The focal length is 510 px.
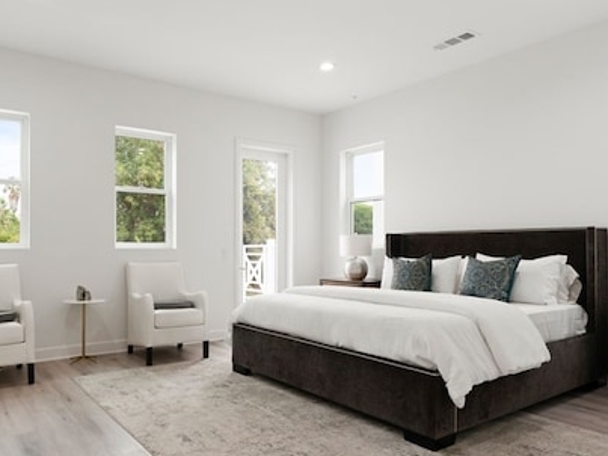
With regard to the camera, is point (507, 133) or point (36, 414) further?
point (507, 133)

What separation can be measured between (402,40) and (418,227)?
2.02 meters

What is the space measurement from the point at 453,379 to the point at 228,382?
1.97 meters

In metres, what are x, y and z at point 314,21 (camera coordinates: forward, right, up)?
(4.07, 0.08, 1.63)

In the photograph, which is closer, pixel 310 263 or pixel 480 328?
pixel 480 328

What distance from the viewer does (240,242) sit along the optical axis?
240 inches

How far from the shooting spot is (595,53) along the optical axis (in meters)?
4.24

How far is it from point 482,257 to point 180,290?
299cm

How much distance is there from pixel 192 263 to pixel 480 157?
128 inches

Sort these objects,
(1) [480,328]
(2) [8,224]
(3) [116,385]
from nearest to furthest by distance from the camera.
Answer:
(1) [480,328]
(3) [116,385]
(2) [8,224]

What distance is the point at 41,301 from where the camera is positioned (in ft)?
15.4

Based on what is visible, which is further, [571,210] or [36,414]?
[571,210]

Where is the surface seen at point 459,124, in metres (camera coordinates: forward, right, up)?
(5.27, 1.58, 1.05)

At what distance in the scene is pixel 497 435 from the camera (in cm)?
294

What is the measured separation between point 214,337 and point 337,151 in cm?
283

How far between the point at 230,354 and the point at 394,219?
2390 millimetres

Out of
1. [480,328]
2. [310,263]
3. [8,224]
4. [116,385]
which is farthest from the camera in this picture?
[310,263]

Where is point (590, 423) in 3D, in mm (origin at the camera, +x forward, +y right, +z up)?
(3168, 1757, -1202)

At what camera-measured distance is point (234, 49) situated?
4.62 m

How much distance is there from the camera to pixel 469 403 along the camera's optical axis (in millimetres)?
2836

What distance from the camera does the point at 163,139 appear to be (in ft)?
18.7

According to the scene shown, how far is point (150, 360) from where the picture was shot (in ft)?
14.7

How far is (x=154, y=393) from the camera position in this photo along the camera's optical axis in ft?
12.0
